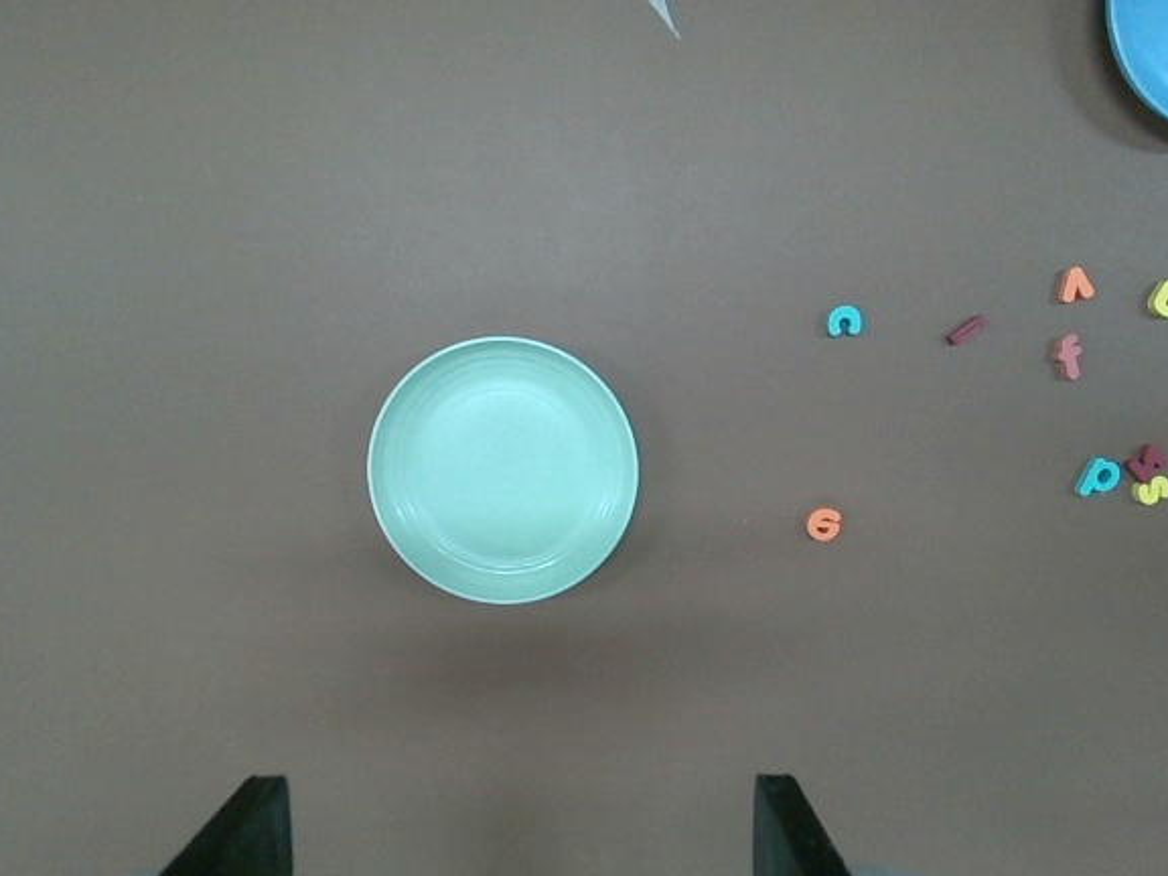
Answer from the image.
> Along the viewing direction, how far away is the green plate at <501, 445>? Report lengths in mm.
Depth: 589 millimeters.
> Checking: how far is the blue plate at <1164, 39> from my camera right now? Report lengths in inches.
21.2 inches.
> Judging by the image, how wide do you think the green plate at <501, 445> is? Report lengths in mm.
It measures about 197 millimeters.
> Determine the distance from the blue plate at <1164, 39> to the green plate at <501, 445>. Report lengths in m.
Close to 0.540 meters.
